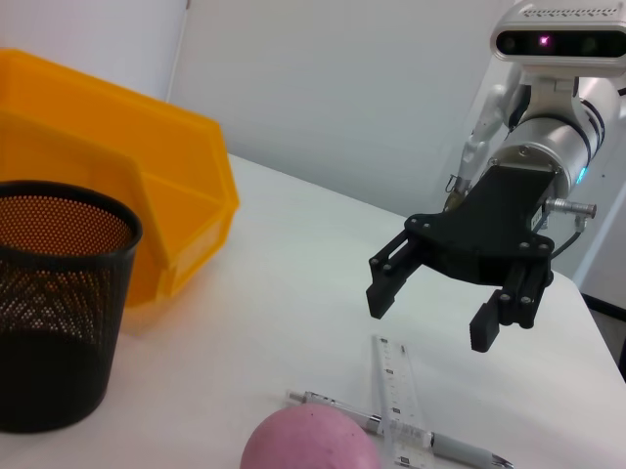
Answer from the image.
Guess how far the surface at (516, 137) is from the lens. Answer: 43.0 cm.
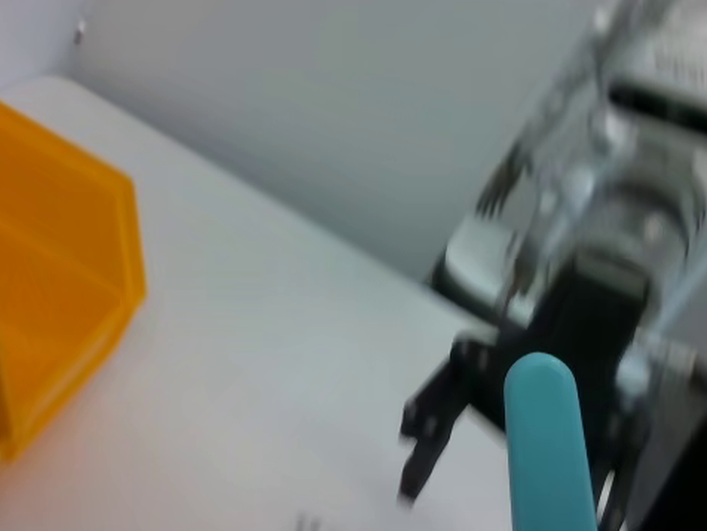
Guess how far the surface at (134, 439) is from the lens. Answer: 51.6 cm.
